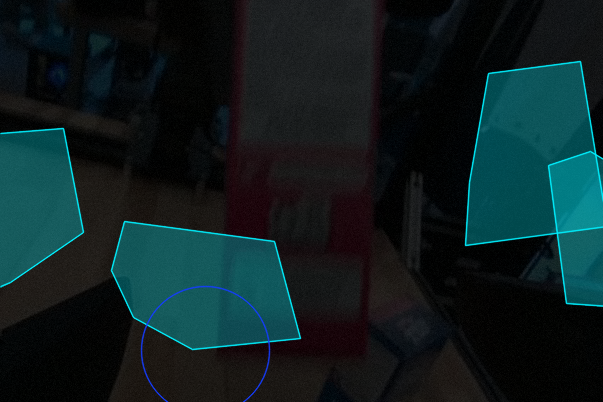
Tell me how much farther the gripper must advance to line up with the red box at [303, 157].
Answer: ~0.032m
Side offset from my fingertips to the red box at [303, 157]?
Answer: 0.005m right
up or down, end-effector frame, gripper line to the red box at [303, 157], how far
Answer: 0.026m up
